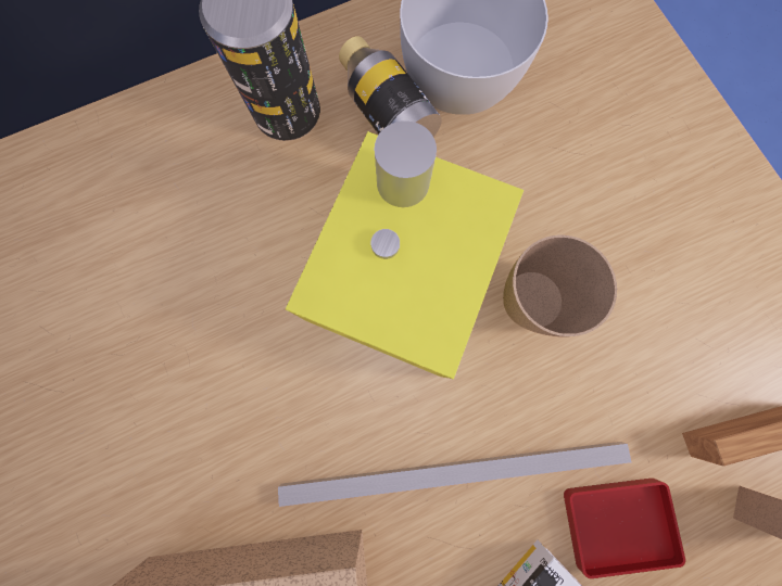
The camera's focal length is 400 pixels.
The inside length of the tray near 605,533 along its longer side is 78 mm.
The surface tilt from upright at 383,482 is 90°.
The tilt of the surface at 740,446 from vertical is 90°.
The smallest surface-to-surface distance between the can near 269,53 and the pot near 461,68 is 85 mm.
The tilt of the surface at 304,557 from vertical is 0°.
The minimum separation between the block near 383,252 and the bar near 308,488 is 71 mm.
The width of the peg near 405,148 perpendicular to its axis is 41 mm.
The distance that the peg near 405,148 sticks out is 48 mm.
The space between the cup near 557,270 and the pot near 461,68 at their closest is 146 mm.
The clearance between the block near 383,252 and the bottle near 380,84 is 16 mm.
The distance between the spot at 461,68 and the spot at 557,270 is 228 mm.
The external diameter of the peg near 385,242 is 21 mm.
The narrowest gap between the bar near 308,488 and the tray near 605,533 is 17 mm.
